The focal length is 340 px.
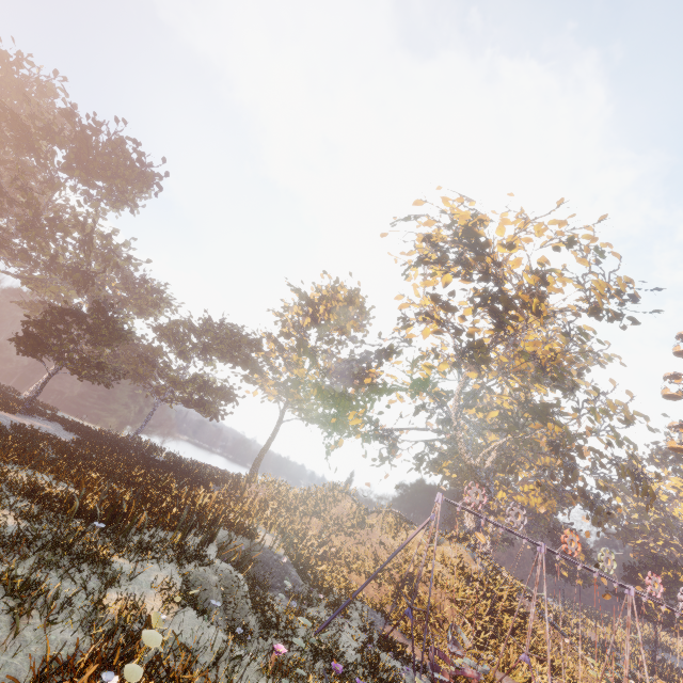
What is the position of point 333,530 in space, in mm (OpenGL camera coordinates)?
(-616, -14587, -26297)

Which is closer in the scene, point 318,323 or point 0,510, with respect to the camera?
point 0,510

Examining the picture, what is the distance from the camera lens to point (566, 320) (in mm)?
29875

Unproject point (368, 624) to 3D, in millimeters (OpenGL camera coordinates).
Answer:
(1247, -12983, -15648)

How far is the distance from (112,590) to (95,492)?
245 inches

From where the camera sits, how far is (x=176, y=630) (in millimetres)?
6570

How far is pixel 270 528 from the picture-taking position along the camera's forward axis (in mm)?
20688

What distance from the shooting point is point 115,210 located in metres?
40.1

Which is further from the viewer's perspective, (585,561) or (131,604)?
(585,561)

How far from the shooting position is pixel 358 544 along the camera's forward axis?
24625 mm

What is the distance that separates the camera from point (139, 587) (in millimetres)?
7496

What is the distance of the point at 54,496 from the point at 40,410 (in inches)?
826

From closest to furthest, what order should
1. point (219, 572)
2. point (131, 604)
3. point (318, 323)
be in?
point (131, 604), point (219, 572), point (318, 323)

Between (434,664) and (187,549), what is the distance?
10753 millimetres

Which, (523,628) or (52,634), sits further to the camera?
(523,628)

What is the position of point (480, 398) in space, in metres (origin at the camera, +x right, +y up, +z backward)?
(13.09, -5.37, -32.09)

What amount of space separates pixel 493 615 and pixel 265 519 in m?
15.3

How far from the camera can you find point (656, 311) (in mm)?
21031

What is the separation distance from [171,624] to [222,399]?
140 feet

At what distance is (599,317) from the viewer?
23078 millimetres

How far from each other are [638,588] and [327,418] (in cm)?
3751

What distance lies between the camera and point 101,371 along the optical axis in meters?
24.2

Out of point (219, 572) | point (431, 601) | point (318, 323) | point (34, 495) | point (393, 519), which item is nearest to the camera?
point (34, 495)
